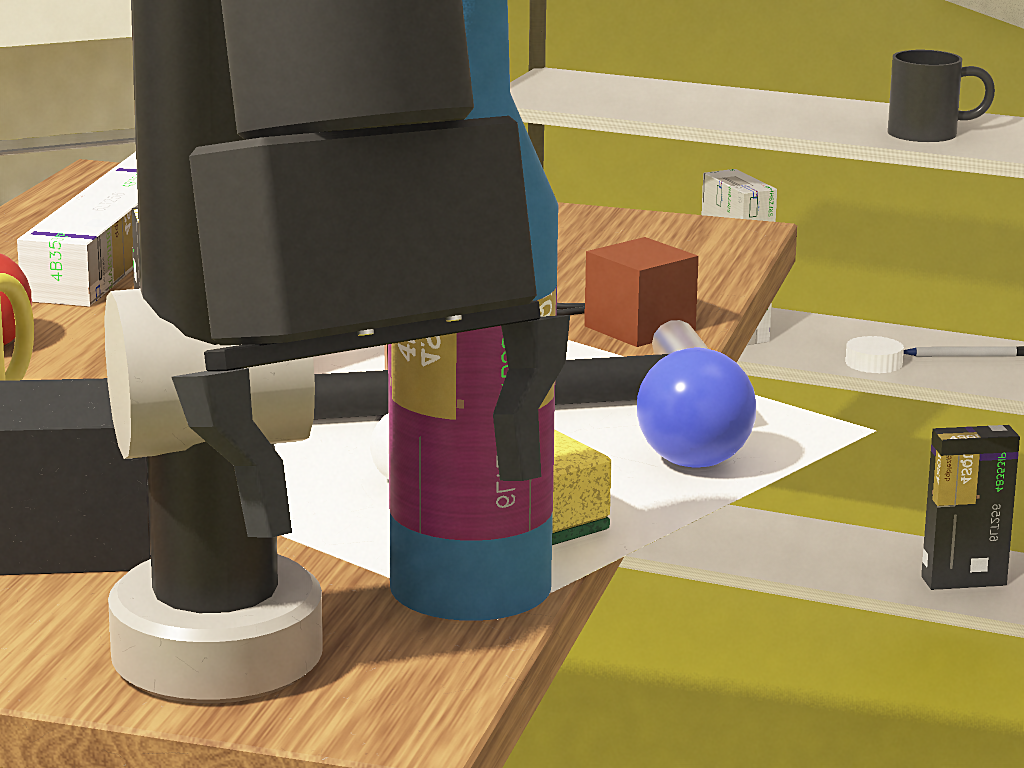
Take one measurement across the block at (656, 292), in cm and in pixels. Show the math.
Actual span ≈ 6.7 cm
Edge pixels: (585, 289), (696, 294)
Apparent span = √((696 − 585)² + (294 − 289)²) = 111 px
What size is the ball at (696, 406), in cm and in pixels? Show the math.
Actual span ≈ 6.1 cm
Edge pixels: (696, 348), (696, 466)
Apparent span = 466 − 348 = 118 px
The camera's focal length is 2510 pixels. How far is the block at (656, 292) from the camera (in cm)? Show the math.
Distance from the camera = focal length × actual span ÷ apparent span = 2510 × 6.7 ÷ 111 = 151.5 cm
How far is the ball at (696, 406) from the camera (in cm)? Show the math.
Distance from the camera = focal length × actual span ÷ apparent span = 2510 × 6.1 ÷ 118 = 129.8 cm
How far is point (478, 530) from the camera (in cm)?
112.9
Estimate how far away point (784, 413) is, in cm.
139.4
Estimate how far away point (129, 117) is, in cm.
271.9
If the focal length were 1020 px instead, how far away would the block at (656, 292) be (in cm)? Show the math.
Distance from the camera = focal length × actual span ÷ apparent span = 1020 × 6.7 ÷ 111 = 61.6 cm
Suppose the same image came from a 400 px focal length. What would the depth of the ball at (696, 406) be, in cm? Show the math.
Distance from the camera = focal length × actual span ÷ apparent span = 400 × 6.1 ÷ 118 = 20.7 cm
